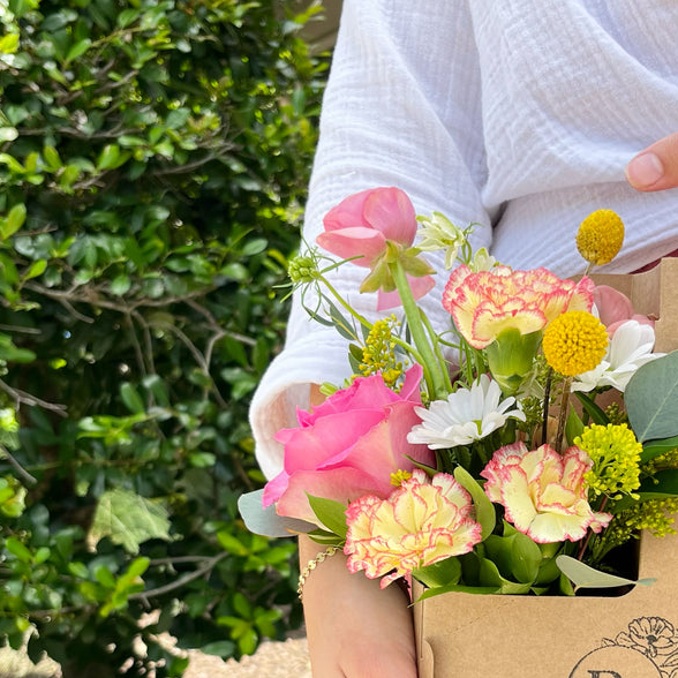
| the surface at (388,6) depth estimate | 945 mm. |
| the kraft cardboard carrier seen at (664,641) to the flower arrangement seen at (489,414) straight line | 143 mm. |
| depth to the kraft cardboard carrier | 740 mm. |
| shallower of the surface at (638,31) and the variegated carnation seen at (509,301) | The variegated carnation seen at (509,301). |
